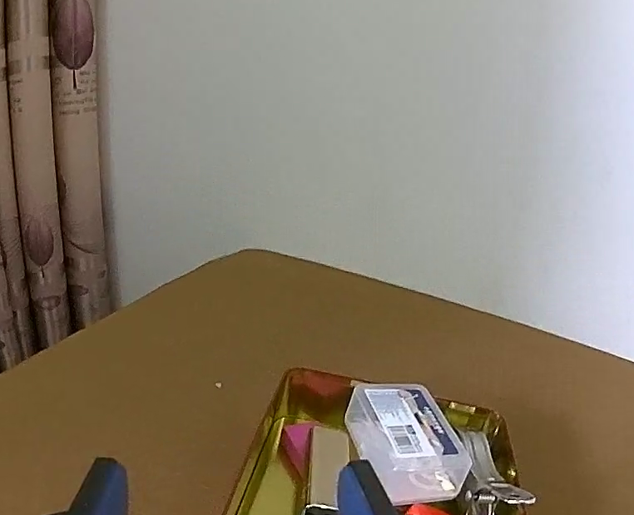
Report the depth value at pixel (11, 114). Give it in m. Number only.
0.837

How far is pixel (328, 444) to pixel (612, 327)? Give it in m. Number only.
0.469

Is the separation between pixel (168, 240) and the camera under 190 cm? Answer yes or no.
Yes

